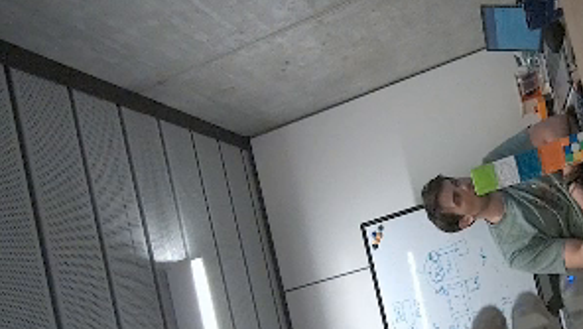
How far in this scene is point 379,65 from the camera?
228.9 centimetres

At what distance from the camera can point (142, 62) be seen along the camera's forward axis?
1.962m

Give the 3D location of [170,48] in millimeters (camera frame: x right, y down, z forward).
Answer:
(-411, -376, 1910)

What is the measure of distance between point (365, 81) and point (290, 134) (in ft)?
1.791

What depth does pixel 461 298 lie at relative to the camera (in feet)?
6.277

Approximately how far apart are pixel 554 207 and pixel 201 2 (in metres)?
1.403

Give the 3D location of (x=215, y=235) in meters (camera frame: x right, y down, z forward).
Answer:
(-0.335, 0.319, 2.227)

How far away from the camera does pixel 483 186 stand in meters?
0.992

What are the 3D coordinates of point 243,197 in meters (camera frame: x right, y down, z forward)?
(-0.234, 0.177, 2.518)

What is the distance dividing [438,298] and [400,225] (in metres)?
0.381

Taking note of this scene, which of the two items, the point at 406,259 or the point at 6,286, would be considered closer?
the point at 6,286

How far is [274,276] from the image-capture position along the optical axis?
8.204 feet

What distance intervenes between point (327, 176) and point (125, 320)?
1.247 meters

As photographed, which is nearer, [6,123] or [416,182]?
[6,123]

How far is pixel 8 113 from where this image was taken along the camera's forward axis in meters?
1.653

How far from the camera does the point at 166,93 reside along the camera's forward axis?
2.184 metres

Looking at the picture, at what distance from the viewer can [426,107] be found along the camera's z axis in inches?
93.45

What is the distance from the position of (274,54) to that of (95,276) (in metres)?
1.049

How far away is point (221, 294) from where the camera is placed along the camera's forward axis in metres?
2.109

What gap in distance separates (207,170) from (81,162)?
64.6cm

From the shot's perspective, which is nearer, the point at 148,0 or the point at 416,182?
the point at 148,0
